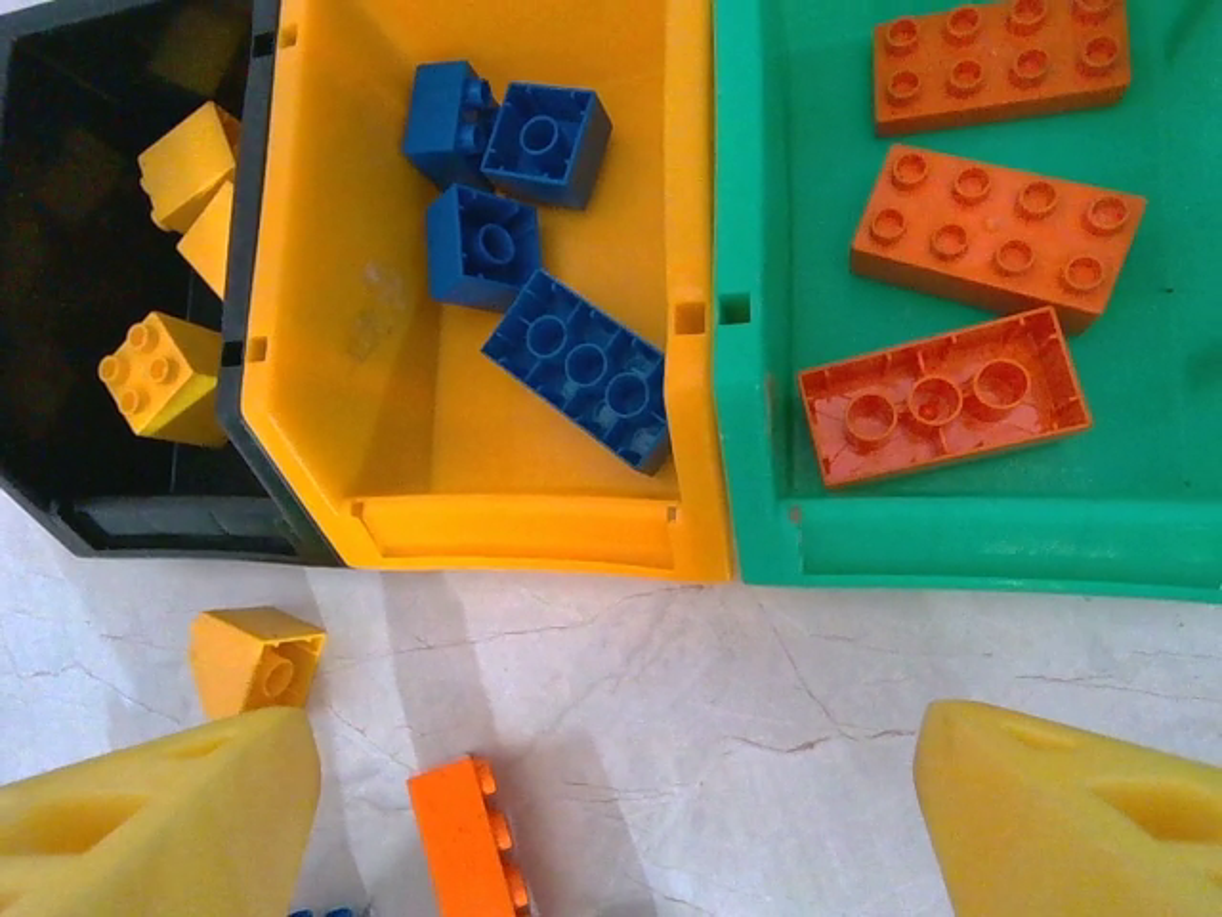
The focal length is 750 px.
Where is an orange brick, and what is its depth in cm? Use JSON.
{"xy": [1020, 58], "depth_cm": 20.2}
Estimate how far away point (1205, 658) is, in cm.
18.5
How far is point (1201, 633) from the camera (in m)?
0.19
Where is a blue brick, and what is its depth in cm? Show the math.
Location: (554, 342)
Edges: (564, 413), (627, 331)
Apparent size = sqrt((627 - 564)^2 + (413 - 331)^2) = 103 px
Actual size ≈ 3.0 cm
Distance from the camera = focal length * actual size / apparent size = 750 * 3.0 / 103 = 21.8 cm
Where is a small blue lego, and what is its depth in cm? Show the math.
Location: (485, 249)
Edges: (484, 191), (484, 308)
Apparent size = 308 - 191 = 117 px
Actual size ≈ 3.6 cm
Distance from the camera = focal length * actual size / apparent size = 750 * 3.6 / 117 = 23.1 cm
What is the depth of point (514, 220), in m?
0.25
